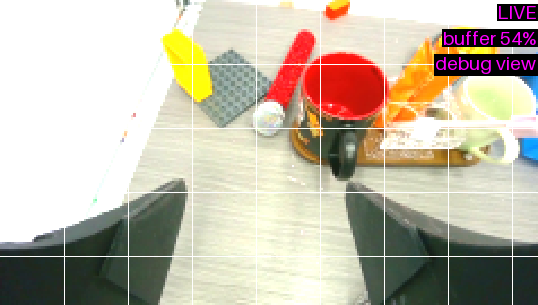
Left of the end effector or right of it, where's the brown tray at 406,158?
right
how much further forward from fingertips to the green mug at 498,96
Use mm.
225 millimeters
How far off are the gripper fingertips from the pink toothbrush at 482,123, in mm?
291 millimeters
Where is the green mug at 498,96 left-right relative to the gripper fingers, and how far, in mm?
right: 327 millimeters
